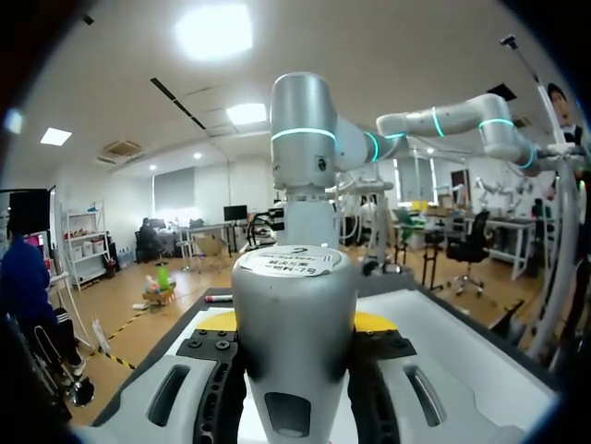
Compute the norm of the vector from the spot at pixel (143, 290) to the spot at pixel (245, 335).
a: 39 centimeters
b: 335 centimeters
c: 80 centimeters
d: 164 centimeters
b
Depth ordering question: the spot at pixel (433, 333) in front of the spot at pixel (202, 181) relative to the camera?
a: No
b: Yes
b
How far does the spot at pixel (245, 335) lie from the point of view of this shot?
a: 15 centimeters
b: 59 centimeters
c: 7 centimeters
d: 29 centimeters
c
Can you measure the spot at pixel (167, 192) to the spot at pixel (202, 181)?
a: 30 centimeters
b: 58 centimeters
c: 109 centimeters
c
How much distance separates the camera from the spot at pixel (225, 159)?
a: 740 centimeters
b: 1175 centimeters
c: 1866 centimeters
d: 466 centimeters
d
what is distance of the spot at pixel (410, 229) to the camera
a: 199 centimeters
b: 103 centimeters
a
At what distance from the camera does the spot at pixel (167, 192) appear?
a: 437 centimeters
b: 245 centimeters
a
